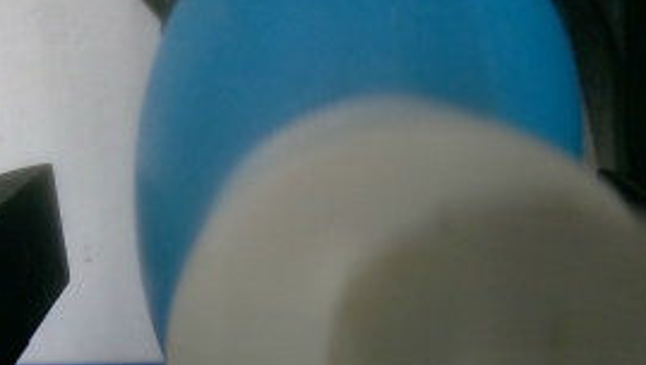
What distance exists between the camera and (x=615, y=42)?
0.35 m

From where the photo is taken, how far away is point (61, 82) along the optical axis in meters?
0.23

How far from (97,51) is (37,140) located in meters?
0.05

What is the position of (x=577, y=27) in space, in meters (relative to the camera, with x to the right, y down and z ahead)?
(0.174, -0.107, 0.374)

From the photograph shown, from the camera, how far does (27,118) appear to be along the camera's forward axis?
239 mm

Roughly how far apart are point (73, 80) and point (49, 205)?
6.74 inches

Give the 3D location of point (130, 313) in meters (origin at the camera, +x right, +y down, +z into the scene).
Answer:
(-0.103, 0.070, 0.271)

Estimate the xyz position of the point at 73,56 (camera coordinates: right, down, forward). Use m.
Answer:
(-0.117, -0.059, 0.232)

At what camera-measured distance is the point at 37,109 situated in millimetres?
238

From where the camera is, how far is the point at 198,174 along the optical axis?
84 mm

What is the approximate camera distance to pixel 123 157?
24.8cm

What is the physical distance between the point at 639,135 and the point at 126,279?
0.32 m

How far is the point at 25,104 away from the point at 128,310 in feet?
0.39

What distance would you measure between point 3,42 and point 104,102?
0.05 metres

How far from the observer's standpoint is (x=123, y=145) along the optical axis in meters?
0.25

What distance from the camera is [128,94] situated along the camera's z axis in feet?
0.78

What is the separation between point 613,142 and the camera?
36.3cm

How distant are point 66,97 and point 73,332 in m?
0.13
